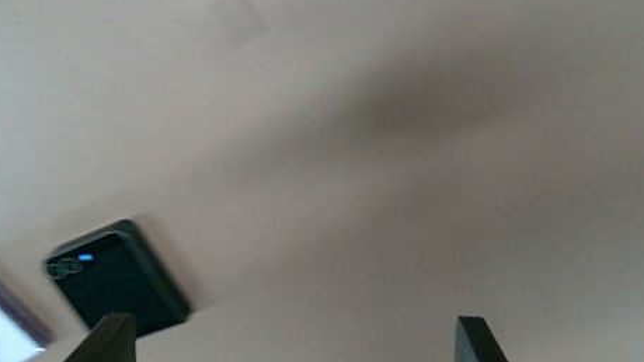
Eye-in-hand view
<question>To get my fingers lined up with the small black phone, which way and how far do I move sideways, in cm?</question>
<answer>14.1 centimetres left</answer>
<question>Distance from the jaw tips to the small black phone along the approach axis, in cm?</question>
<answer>approximately 19.7 centimetres</answer>
